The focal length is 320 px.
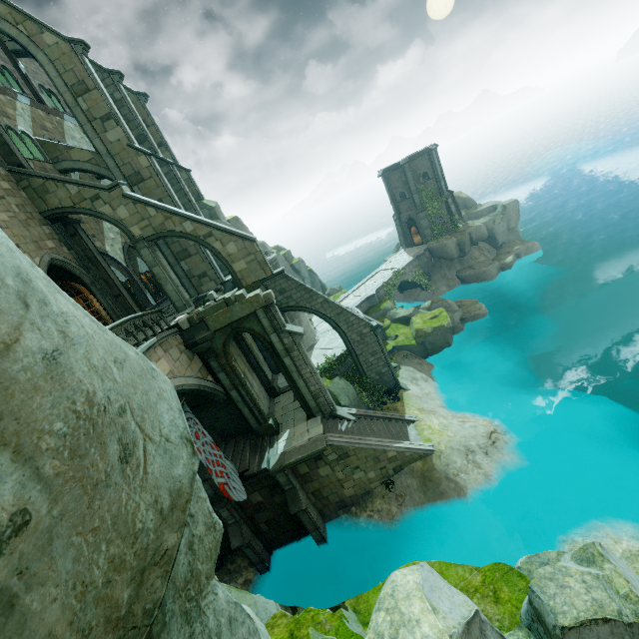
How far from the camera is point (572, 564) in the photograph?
875 cm

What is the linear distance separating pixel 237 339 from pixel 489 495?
16.1 meters

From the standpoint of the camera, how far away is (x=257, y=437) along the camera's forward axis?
17953 mm

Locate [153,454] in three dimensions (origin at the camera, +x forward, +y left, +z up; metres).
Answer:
(1.33, 0.69, -0.56)

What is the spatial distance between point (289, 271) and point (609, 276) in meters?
35.3

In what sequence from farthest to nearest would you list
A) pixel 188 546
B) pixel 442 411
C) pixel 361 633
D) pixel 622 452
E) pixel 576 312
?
pixel 576 312
pixel 442 411
pixel 622 452
pixel 361 633
pixel 188 546

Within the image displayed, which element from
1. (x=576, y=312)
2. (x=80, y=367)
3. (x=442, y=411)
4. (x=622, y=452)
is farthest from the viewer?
(x=576, y=312)

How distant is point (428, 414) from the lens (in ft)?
65.9

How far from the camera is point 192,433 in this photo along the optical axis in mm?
12555

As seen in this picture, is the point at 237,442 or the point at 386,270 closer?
the point at 237,442

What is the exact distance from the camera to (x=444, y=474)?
16359mm

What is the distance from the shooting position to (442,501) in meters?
16.0

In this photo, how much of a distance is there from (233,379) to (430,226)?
30.0 m

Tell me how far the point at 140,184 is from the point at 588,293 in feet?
146

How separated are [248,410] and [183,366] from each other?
4562mm

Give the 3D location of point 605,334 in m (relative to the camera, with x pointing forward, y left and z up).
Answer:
(29.12, -26.08, -1.41)

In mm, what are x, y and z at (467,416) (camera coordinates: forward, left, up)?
(19766, -9172, -6022)

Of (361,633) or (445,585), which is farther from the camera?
(361,633)

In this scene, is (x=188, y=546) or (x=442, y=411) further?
(x=442, y=411)

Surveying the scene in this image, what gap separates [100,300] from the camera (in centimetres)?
1855

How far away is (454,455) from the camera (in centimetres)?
1680

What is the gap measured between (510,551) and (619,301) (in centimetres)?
3293

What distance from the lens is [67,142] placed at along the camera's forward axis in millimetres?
22516
